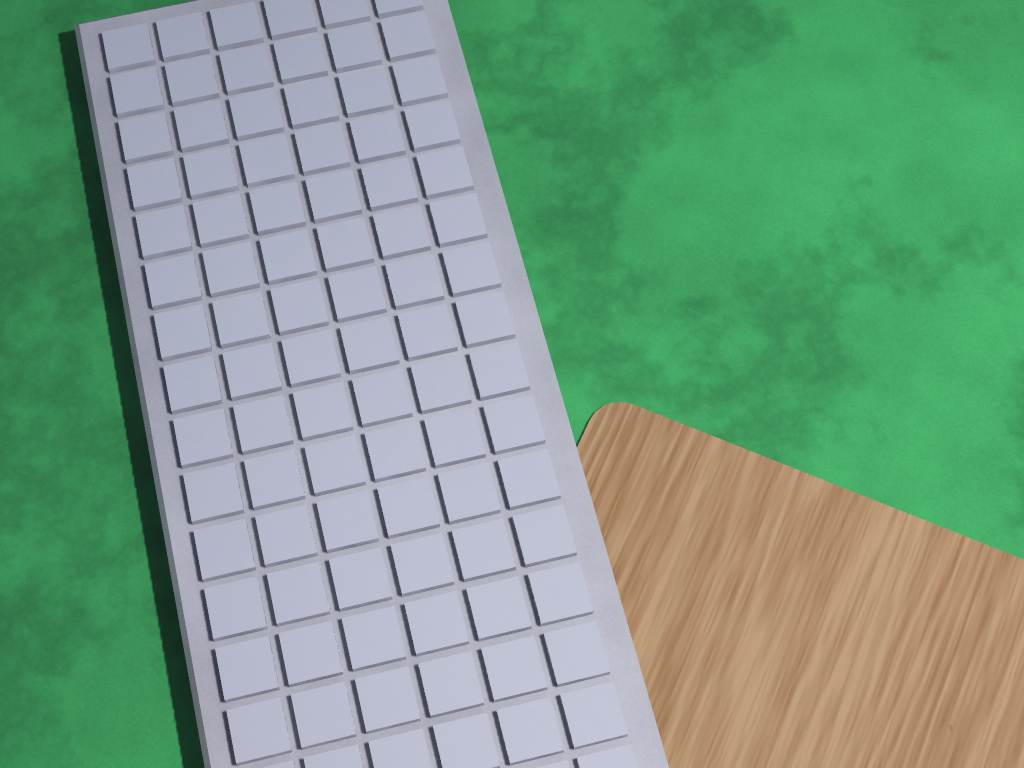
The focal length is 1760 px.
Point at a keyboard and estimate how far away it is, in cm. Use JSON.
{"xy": [351, 398], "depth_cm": 55.4}
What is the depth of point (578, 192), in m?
0.605
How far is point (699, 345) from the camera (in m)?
0.580
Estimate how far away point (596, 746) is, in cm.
50.7
